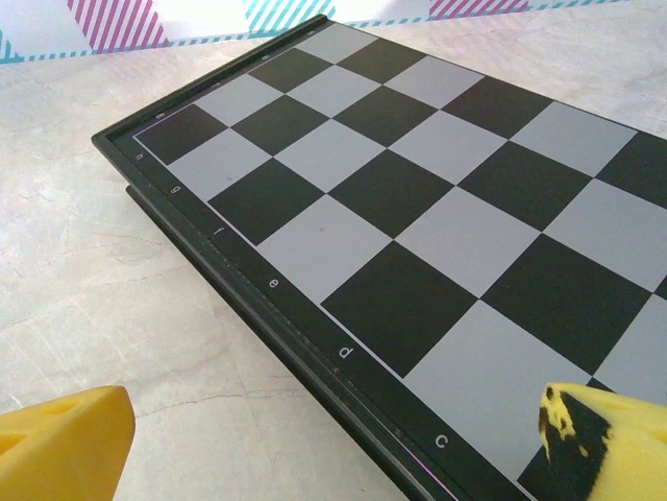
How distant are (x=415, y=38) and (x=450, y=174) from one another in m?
0.224

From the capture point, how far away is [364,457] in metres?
0.154

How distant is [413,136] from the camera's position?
0.201 metres

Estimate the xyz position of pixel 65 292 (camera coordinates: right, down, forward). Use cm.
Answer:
(-14.3, 2.2, 22.1)

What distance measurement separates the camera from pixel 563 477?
85 mm

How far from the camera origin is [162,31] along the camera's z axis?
41.1 centimetres

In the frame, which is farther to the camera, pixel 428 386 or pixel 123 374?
pixel 123 374

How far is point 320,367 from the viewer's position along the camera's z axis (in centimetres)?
13.5

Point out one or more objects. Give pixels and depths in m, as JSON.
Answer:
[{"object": "black-and-grey chessboard", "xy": [417, 188], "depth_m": 0.179}]

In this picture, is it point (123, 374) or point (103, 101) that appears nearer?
point (123, 374)

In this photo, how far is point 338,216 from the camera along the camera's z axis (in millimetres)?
174

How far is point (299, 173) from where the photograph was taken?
0.194 meters

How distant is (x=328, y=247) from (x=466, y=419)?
79 millimetres

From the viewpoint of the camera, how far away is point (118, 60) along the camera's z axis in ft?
1.275

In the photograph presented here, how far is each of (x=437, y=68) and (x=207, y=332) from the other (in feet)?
0.629

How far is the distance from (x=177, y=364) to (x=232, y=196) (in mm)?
81

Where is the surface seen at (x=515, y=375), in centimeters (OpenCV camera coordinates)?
(5.8, 3.8, 12.6)

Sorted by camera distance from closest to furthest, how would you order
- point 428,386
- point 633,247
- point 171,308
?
point 428,386 < point 633,247 < point 171,308
